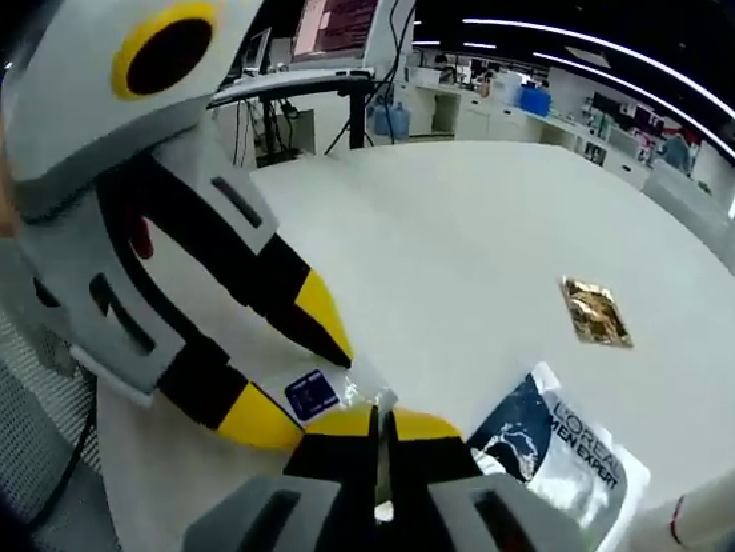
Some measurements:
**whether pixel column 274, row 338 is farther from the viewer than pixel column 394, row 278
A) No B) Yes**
A

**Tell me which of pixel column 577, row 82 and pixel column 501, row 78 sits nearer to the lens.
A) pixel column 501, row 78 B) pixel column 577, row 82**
A

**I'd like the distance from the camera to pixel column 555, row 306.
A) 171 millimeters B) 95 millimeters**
A

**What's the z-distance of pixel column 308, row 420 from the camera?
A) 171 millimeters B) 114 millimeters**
B

